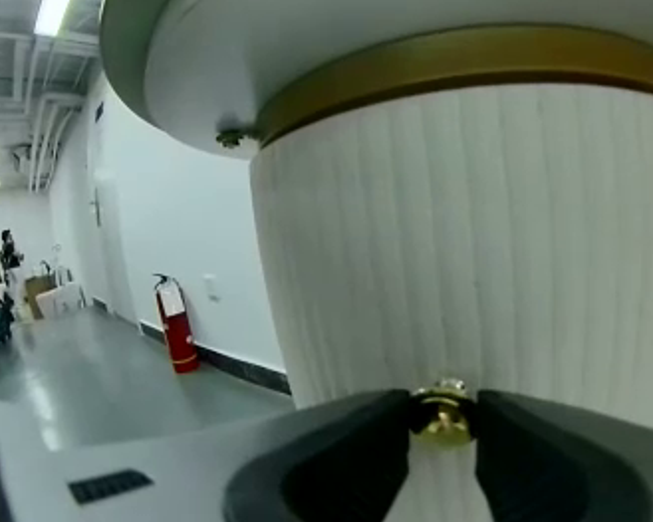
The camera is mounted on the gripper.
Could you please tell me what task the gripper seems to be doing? Gripping a small gold-coloured knob
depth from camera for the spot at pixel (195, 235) 1.35 meters
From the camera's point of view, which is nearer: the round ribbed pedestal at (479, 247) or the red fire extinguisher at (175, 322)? the round ribbed pedestal
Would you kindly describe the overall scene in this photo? This is a close-up, wide-angle view of a pale, ribbed, curved piece of furniture with a gold-coloured band under its rounded top. Behind it is an indoor space with white walls, a shiny grey floor and pipes along the ceiling. Various items are gathered in the distance at the far left.
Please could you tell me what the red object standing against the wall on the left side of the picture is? It is a fire extinguisher.
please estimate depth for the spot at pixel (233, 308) 1.26 meters
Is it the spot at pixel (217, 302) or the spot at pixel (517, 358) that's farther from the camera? the spot at pixel (217, 302)
